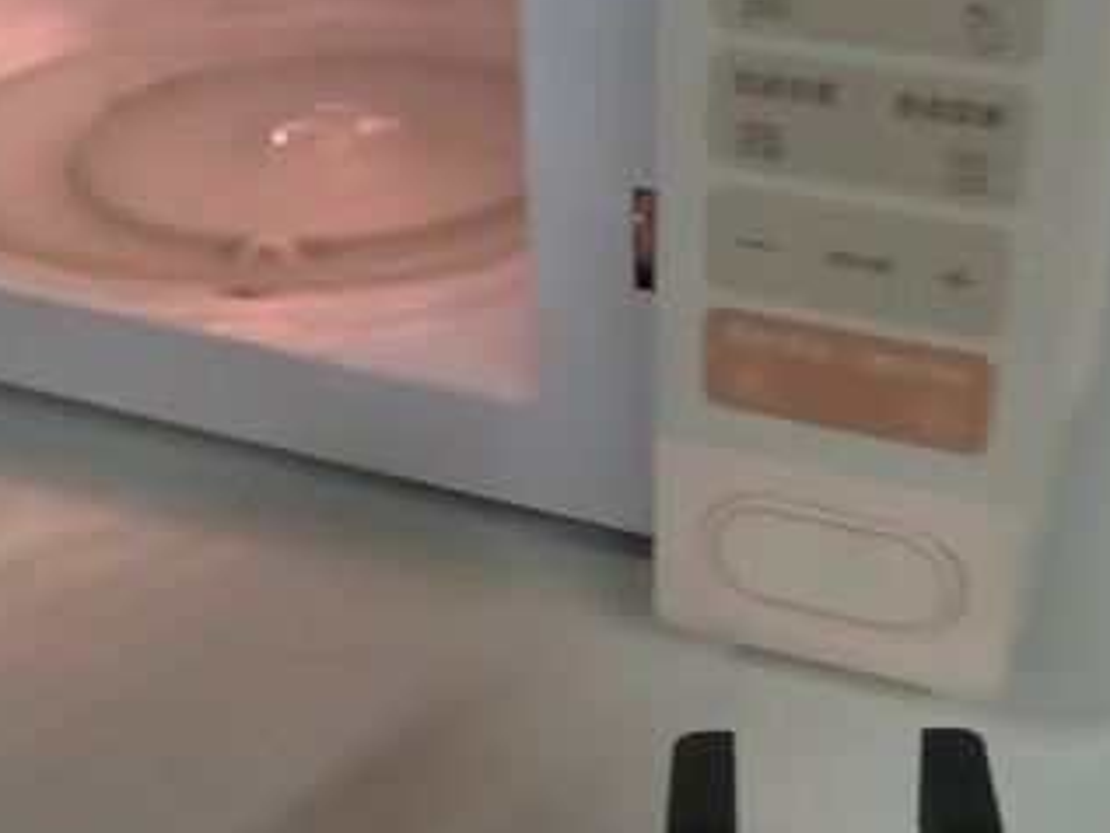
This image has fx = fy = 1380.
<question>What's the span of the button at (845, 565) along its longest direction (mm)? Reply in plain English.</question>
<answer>The physical length of the button at (845, 565) comes to roughly 56mm.</answer>
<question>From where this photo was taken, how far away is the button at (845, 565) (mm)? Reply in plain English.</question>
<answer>The button at (845, 565) sits 295mm from the camera.</answer>
